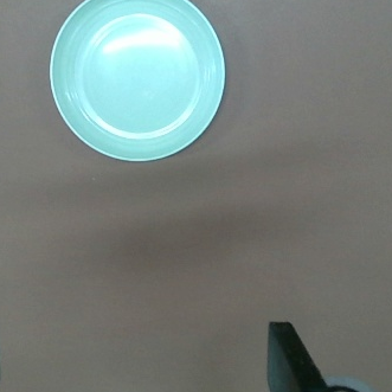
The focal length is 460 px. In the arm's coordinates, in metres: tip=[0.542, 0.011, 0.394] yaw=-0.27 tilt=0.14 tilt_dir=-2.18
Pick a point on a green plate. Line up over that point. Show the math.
Green plate: pixel (138, 71)
Where the gripper would land: (169, 139)
Error right in the picture ≈ -0.035 m
Error up in the picture ≈ 0.079 m
Picture right, in the arm's axes = (cos(yaw), sin(yaw)) = (cos(-0.27), sin(-0.27)) = (0.964, -0.267)
Picture up, in the arm's axes = (-sin(yaw), cos(yaw)) = (0.267, 0.964)
Move = error right · picture right + error up · picture up = -0.035 · (0.964, -0.267) + 0.079 · (0.267, 0.964) = (-0.013, 0.086) m
Goal = tip + move = (0.542, 0.011) + (-0.013, 0.086) = (0.529, 0.097) m
Length of the move = √((-0.013)² + 0.086²) = 0.087 m
Lined up already (within 0.02 m)? 0.087 ≥ 0.02, so no
